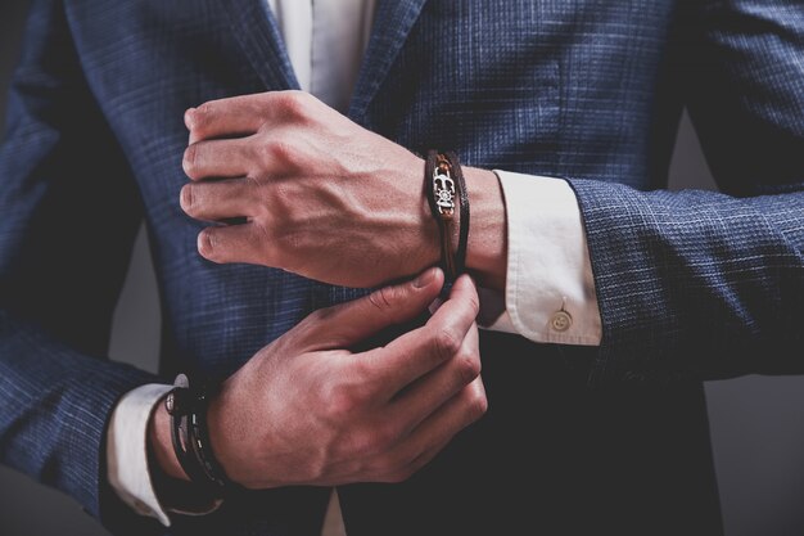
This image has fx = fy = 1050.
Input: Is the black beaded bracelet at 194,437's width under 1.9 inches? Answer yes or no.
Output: Yes
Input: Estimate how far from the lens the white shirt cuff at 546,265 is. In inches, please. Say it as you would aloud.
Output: Twenty-one inches
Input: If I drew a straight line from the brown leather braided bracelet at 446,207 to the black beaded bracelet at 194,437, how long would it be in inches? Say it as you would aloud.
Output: Eight inches
